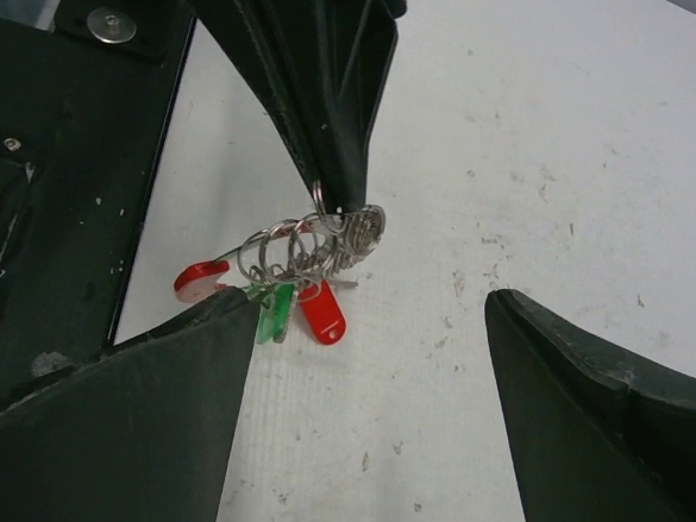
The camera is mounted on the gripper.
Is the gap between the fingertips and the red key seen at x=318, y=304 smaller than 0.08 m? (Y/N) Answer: N.
